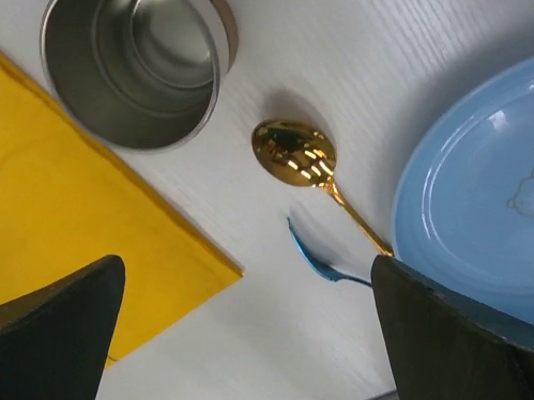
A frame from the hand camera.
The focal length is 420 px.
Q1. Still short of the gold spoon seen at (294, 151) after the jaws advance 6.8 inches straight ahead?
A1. no

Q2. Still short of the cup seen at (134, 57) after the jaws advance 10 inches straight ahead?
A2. no

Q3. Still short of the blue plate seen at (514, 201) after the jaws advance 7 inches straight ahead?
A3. no

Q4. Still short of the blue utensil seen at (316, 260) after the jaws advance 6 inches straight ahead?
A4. no

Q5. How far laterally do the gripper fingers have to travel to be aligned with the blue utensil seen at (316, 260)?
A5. 1.9 inches right, approximately.

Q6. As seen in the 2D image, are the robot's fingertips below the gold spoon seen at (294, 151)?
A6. Yes.

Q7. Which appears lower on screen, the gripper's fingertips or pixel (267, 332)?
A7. In the shot, pixel (267, 332) appears lower than the gripper's fingertips.

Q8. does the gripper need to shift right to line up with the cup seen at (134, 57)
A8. no

